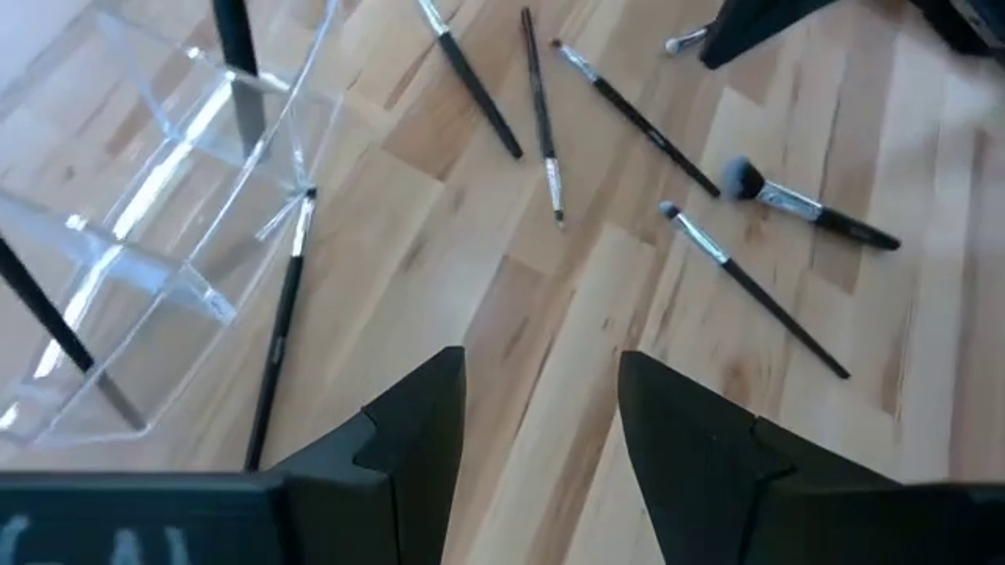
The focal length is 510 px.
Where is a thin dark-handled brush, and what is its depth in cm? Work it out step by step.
Position in the image: (671, 212)
Endpoints: (660, 202), (849, 375)
Size in the image = sqrt((849 - 660)**2 + (375 - 202)**2) = 256 px
True size ~ 15.7 cm
Distance = focal length * true size / size in the image = 510 * 15.7 / 256 = 31.3 cm
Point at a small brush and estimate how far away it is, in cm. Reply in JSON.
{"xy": [745, 185], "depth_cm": 31.1}
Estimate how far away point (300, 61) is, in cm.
26.4
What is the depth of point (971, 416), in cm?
32.9
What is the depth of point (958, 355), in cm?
34.0
